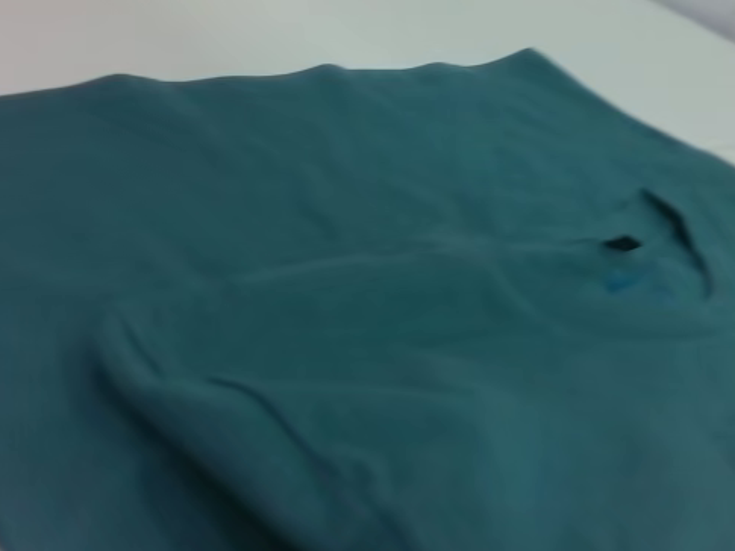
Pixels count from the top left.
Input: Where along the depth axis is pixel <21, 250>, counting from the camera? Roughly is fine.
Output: roughly 14 inches
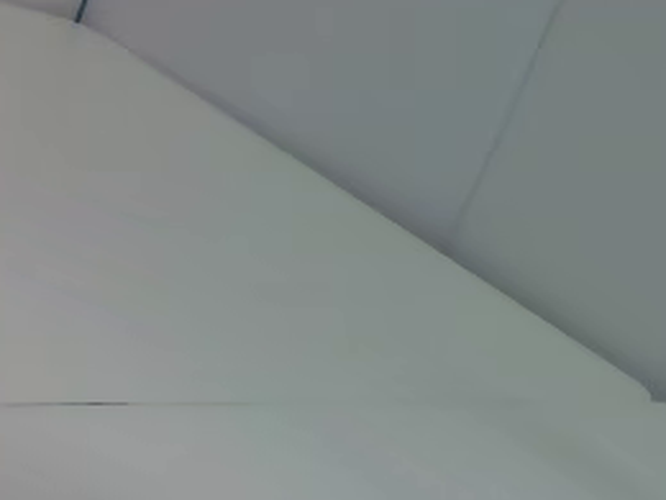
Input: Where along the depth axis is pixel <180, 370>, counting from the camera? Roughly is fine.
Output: roughly 25 inches
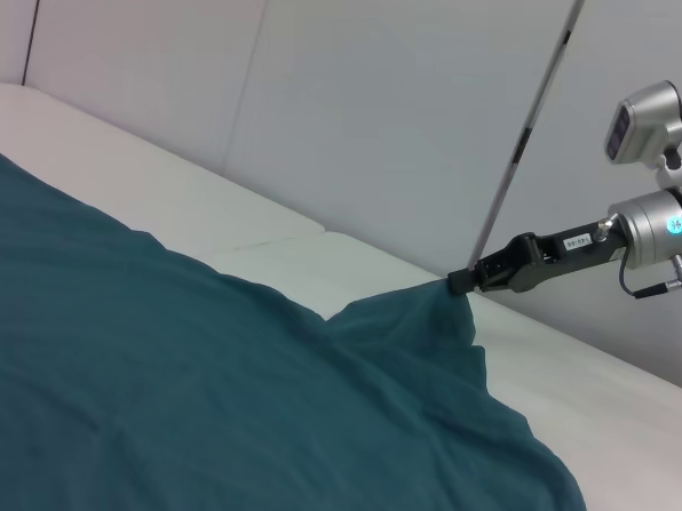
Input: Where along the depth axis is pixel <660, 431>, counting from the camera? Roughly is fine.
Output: roughly 24 inches
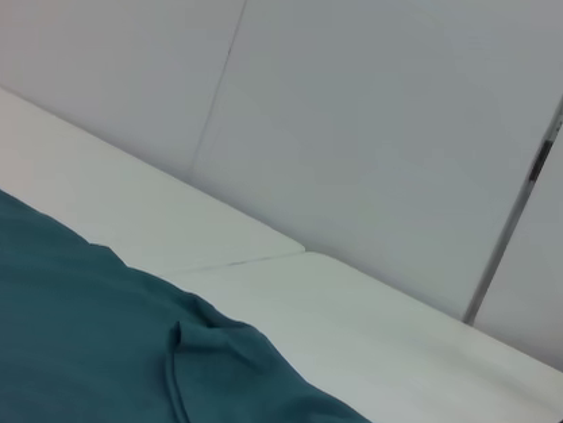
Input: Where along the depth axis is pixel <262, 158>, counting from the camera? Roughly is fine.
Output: roughly 38 inches
